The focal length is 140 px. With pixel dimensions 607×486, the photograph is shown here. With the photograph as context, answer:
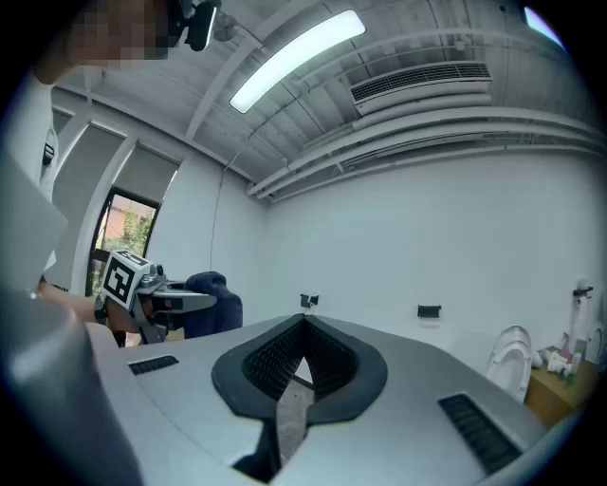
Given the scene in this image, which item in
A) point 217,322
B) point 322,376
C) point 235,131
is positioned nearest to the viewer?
point 322,376

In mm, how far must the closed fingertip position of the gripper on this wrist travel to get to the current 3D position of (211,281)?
182

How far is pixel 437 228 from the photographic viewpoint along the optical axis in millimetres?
952

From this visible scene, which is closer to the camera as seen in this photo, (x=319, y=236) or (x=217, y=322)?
(x=217, y=322)

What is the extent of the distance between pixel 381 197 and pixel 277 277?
1579mm

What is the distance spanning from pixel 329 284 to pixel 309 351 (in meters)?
1.395

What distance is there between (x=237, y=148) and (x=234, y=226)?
1.096m

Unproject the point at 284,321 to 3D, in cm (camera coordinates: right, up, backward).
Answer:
(-1.5, -5.5, -9.7)

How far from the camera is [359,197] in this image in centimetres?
146.9

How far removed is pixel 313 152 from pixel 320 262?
1.179 meters

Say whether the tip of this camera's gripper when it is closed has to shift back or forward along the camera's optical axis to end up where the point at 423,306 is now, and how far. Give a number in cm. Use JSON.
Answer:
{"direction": "forward", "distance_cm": 72.3}

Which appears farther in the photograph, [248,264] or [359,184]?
[248,264]

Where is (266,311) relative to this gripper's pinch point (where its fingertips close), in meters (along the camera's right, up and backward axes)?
(-0.538, -0.864, -1.745)

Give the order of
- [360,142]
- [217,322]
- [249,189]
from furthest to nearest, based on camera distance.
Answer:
[249,189]
[360,142]
[217,322]

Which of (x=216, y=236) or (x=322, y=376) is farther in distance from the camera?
(x=216, y=236)

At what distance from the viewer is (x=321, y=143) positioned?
53.45 inches

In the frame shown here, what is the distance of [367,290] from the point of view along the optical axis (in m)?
1.192

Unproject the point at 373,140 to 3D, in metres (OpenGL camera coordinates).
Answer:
(0.647, 1.001, -1.116)

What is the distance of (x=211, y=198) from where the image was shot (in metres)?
1.672

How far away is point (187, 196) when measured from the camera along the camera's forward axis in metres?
1.419

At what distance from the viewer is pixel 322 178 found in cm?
180.7

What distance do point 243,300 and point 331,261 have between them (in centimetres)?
139.1

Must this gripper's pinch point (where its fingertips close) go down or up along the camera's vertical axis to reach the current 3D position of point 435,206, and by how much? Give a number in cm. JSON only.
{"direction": "up", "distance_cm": 40.2}

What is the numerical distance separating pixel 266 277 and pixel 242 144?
1.874 m

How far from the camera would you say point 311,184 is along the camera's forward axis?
1887mm

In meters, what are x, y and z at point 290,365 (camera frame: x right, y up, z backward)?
(-0.011, -0.086, -0.085)

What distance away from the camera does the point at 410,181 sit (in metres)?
1.168
